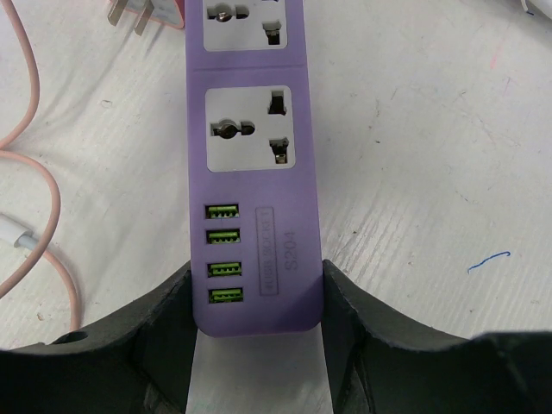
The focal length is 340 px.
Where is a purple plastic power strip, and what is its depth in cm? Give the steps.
Pixel: (277, 250)
Endpoints: (247, 51), (259, 334)
Span in pixels = sqrt((259 - 247)^2 + (334 - 51)^2) = 283 px
Actual span ≈ 10.8 cm
Depth = focal length * actual span / span in pixels = 340 * 10.8 / 283 = 13.0 cm
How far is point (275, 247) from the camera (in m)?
0.124
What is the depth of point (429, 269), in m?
0.158
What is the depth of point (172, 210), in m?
0.154
